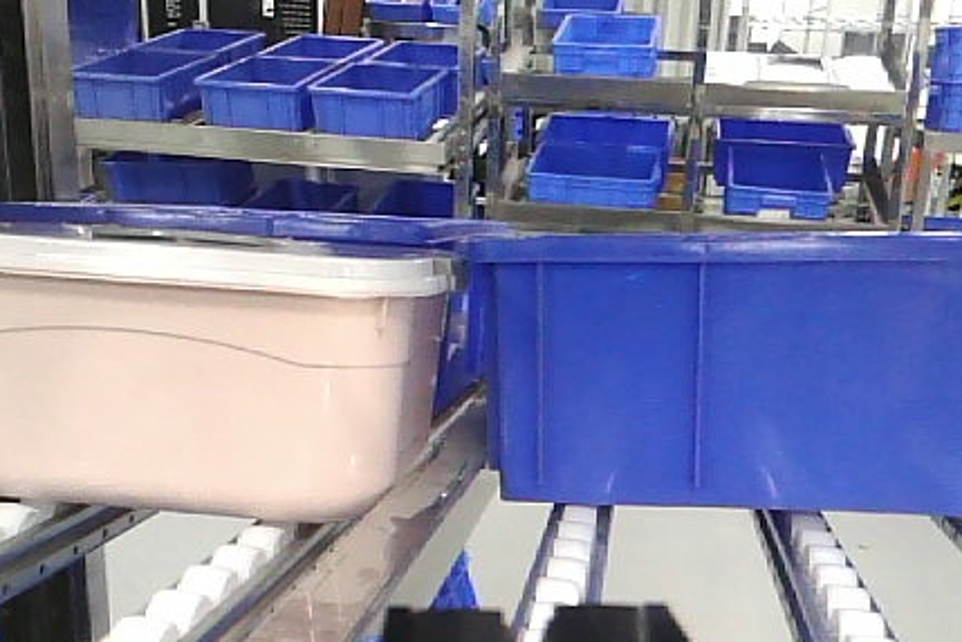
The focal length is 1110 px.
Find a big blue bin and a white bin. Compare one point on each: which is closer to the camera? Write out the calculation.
Big blue bin: pixel (842, 369), depth ~ 67.1 cm
White bin: pixel (171, 369), depth ~ 59.7 cm
Comparison: 59.7 < 67.1
Answer: white bin
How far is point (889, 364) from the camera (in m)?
0.667
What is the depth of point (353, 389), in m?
0.598
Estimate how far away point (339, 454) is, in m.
0.605
